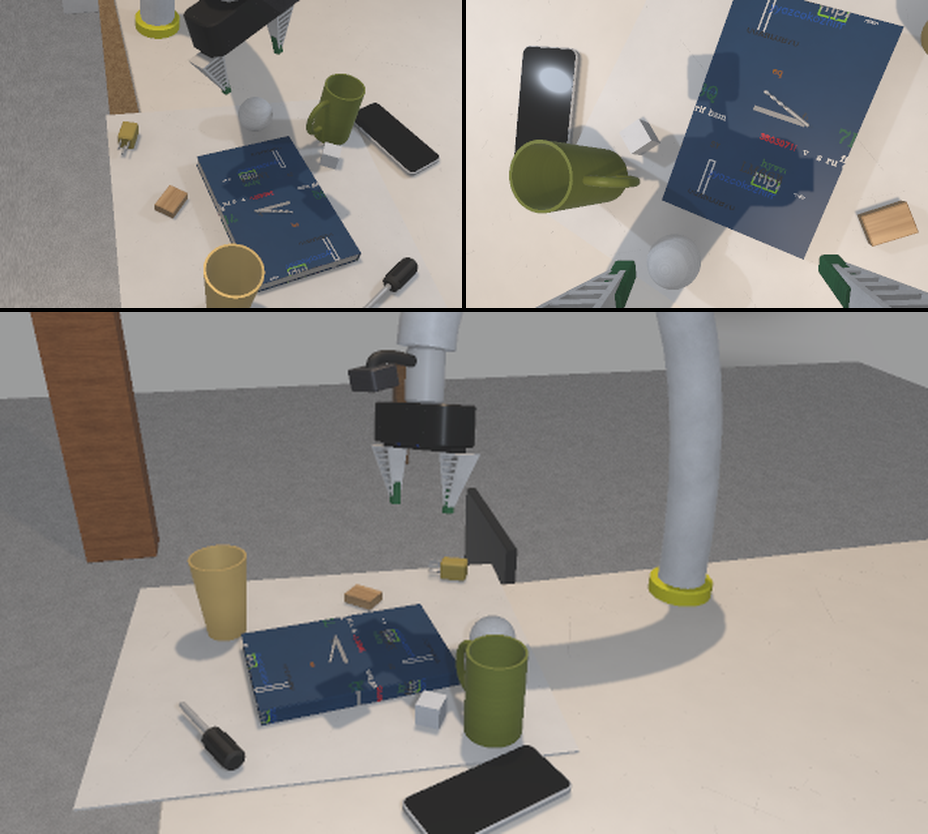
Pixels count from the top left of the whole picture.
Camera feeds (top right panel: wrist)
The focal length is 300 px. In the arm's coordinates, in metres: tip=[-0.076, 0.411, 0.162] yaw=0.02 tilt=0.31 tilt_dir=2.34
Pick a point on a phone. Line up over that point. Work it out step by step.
Phone: at (547, 94)
Going straight down, the gripper lands at: (750, 216)
Gap right in the picture ≈ -0.244 m
Gap up in the picture ≈ 0.147 m
Picture right, in the arm's axes = (cos(yaw), sin(yaw)) = (cos(0.02), sin(0.02)) = (1.000, 0.020)
Picture up, in the arm's axes = (-sin(yaw), cos(yaw)) = (-0.020, 1.000)
Move = gap right × picture right + gap up × picture up = -0.244 × (1.000, 0.020) + 0.147 × (-0.020, 1.000) = (-0.247, 0.142) m
New position = tip + move = (-0.076, 0.411) + (-0.247, 0.142) = (-0.323, 0.553) m
Distance to move = √((-0.247)² + 0.142²) = 0.285 m
Lined up already (within 0.02 m)? 0.285 ≥ 0.02, so no
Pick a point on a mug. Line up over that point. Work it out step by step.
Mug: at (550, 176)
Going straight down, the gripper lands at: (750, 216)
Gap right in the picture ≈ -0.208 m
Gap up in the picture ≈ 0.046 m
Picture right, in the arm's axes = (cos(yaw), sin(yaw)) = (cos(0.02), sin(0.02)) = (1.000, 0.020)
Picture up, in the arm's axes = (-sin(yaw), cos(yaw)) = (-0.020, 1.000)
Move = gap right × picture right + gap up × picture up = -0.208 × (1.000, 0.020) + 0.046 × (-0.020, 1.000) = (-0.209, 0.042) m
New position = tip + move = (-0.076, 0.411) + (-0.209, 0.042) = (-0.285, 0.453) m
Distance to move = √((-0.209)² + 0.042²) = 0.213 m
Lined up already (within 0.02 m)? 0.213 ≥ 0.02, so no
